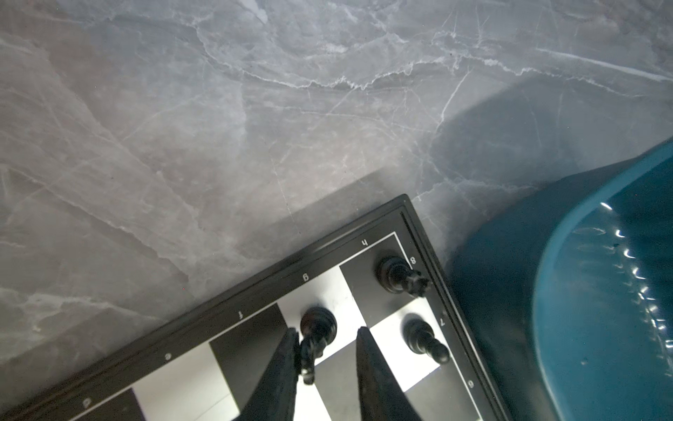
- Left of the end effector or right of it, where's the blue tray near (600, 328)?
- right
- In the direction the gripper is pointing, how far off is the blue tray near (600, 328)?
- Estimated 4.8 centimeters.
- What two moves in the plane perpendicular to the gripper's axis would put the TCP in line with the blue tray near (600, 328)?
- Move 19.2 centimeters right and 5.8 centimeters down.
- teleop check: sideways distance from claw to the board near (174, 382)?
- About 7.0 centimeters left, I think.
